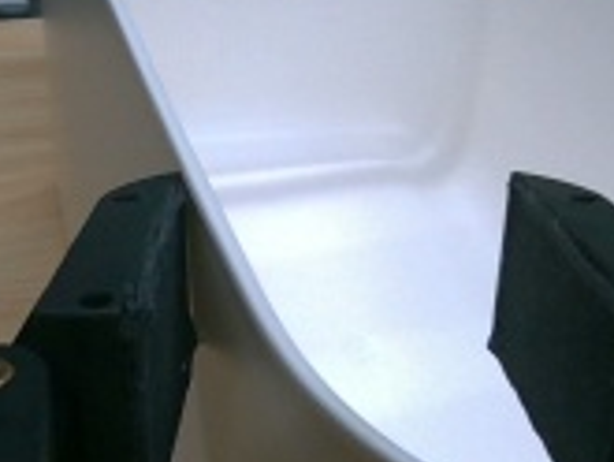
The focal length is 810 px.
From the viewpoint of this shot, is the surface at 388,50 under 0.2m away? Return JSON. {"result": false}
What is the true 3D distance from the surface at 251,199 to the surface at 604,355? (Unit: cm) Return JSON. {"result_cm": 24.3}
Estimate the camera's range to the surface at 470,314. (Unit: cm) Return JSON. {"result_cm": 29.3}
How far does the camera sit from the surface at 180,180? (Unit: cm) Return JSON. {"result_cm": 10.4}
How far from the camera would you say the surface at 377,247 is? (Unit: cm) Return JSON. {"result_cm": 31.1}
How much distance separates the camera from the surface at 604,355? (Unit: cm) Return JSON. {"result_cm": 8.1}
